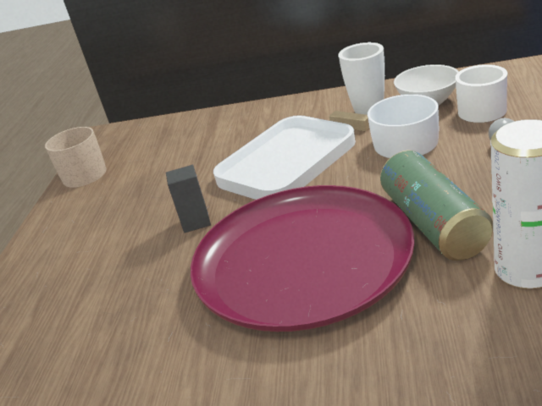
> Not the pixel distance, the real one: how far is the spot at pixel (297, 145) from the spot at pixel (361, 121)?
8.6 cm
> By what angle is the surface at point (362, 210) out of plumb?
67 deg
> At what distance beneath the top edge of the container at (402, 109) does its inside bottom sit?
4.1 cm
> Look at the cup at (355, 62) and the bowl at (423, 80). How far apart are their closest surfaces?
1.3 cm
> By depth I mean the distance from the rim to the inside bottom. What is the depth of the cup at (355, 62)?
8.4 cm
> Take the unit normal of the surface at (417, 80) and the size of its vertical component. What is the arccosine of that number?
56 deg
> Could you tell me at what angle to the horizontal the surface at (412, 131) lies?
89 deg
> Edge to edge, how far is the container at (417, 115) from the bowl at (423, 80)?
2.4 cm
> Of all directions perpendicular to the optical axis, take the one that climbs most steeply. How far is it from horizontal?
58 deg
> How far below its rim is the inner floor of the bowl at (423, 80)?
2.9 cm
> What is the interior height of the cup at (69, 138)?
5.2 cm
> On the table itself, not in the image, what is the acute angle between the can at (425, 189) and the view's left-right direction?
74 deg
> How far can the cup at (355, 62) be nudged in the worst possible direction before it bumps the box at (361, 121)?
1.0 cm
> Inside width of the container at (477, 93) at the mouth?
5.1 cm
